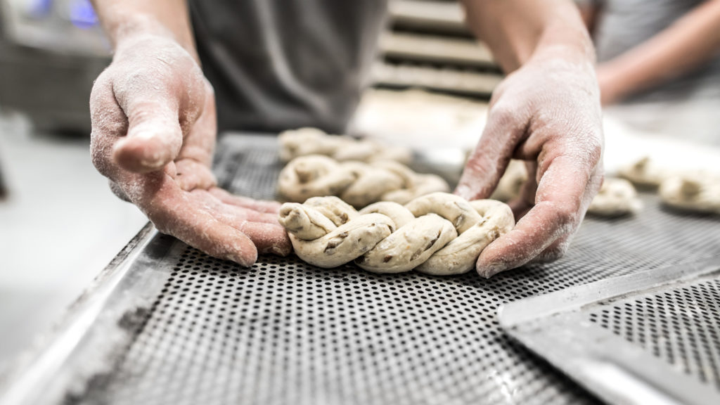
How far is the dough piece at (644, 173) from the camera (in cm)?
76.4
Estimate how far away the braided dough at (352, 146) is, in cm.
71.2
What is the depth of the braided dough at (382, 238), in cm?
49.5
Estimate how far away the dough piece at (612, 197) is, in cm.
66.4
